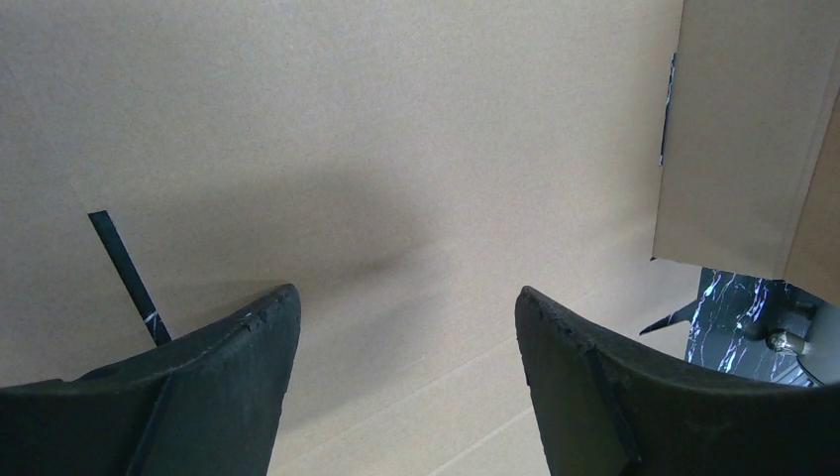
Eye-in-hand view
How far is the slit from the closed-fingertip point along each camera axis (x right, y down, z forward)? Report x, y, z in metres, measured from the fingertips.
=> (-0.081, -0.024, -0.037)
